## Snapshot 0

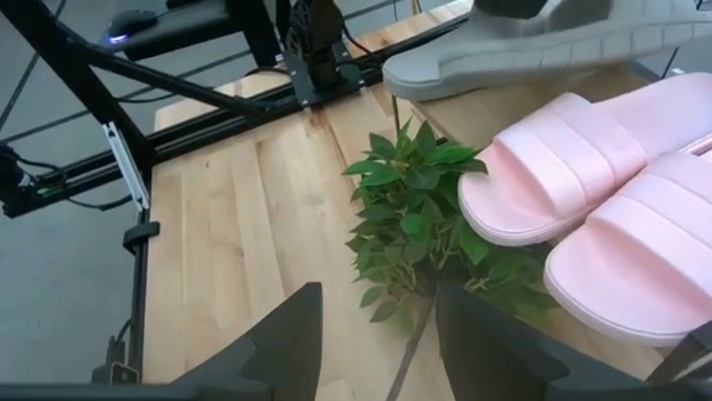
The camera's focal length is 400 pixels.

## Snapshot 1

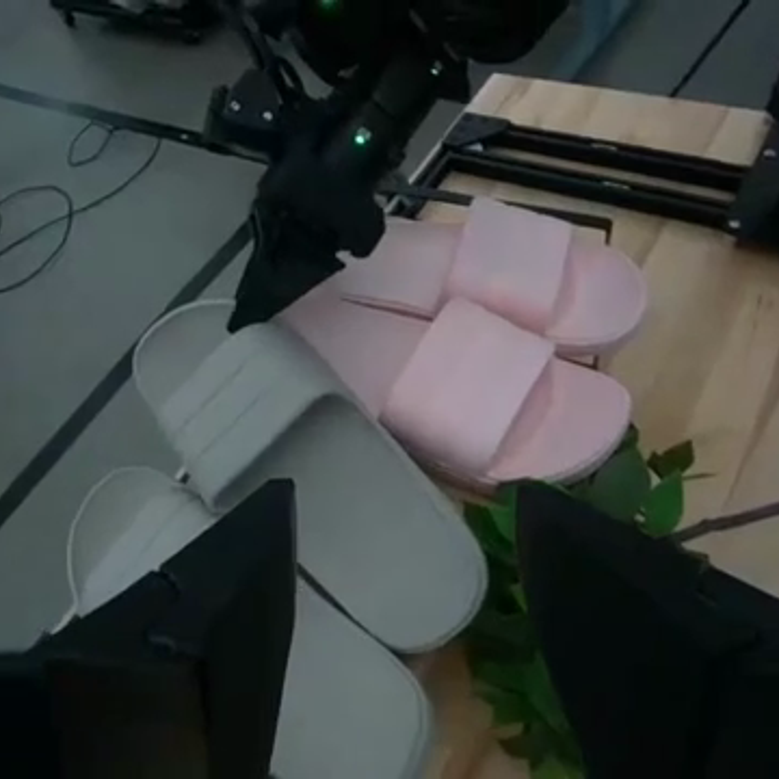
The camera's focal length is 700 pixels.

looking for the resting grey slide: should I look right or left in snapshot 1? left
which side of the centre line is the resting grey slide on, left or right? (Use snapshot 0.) right
